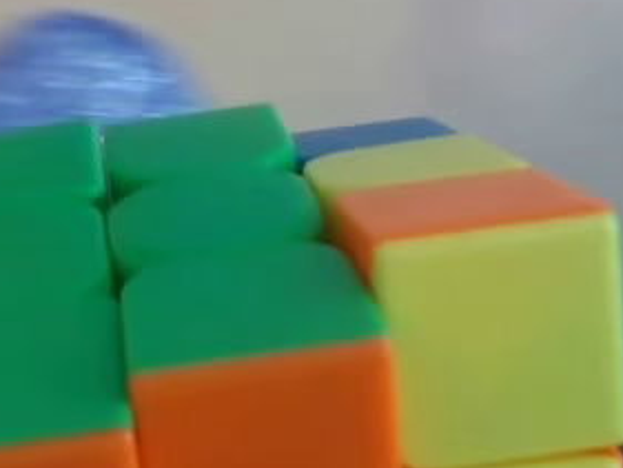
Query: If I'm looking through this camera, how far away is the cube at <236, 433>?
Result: 10.1 cm.
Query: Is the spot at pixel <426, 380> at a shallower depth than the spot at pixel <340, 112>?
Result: Yes.
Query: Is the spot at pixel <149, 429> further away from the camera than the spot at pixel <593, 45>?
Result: No.
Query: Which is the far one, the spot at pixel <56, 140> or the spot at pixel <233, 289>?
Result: The spot at pixel <56, 140>.
